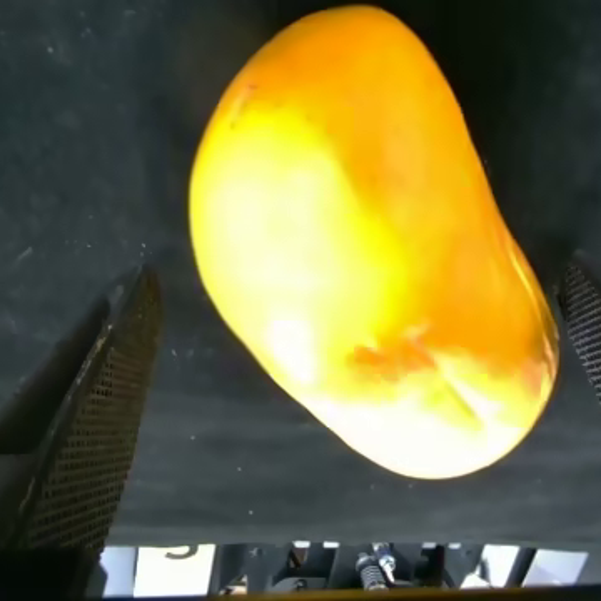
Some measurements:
A grasp on the yellow oval fruit requires a jaw opening of about 4.9 cm.
